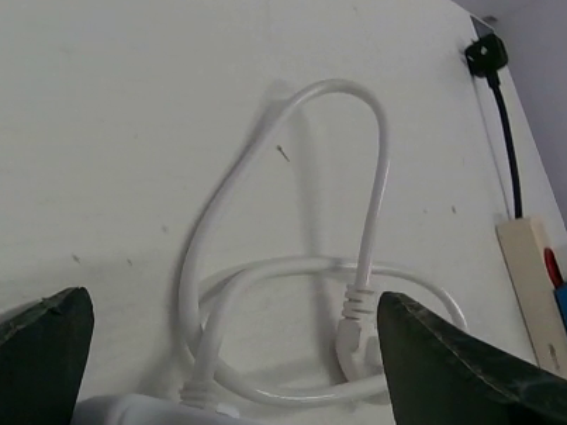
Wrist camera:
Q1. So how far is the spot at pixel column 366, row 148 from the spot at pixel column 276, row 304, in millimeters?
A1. 143 mm.

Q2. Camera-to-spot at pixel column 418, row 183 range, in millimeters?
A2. 381 mm.

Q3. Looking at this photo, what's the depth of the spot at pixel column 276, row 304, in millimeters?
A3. 225 mm.

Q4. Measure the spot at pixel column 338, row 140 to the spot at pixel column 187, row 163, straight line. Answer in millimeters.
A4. 123 mm.

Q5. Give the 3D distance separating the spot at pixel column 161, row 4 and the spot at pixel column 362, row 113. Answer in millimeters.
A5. 156 mm.

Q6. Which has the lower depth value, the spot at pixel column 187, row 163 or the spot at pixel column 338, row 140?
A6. The spot at pixel column 187, row 163.

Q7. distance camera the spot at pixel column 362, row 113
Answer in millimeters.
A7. 344 mm.

